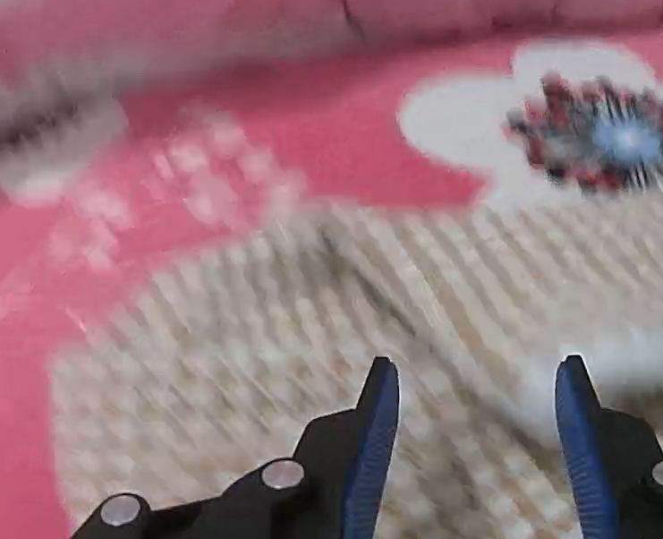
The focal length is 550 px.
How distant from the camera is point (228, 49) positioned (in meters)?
0.339

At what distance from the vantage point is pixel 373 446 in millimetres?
96

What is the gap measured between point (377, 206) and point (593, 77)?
0.632ft

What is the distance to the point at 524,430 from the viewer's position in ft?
0.499

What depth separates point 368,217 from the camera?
21.2cm

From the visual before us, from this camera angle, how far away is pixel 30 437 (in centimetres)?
20.8

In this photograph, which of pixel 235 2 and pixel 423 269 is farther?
pixel 235 2

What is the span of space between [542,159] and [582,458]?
0.749 ft

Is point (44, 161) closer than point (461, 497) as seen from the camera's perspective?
No

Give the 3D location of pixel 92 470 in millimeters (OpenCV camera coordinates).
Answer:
(-84, 67, 166)

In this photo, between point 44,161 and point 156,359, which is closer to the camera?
point 156,359

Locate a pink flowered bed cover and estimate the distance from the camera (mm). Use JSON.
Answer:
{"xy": [312, 152], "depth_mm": 302}

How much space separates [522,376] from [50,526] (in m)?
0.190

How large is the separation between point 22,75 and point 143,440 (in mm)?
271

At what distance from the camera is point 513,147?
0.948 ft

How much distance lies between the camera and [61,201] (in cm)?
31.1

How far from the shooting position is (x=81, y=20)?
0.933ft

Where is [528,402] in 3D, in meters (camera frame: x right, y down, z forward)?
(0.057, 0.040, 0.152)
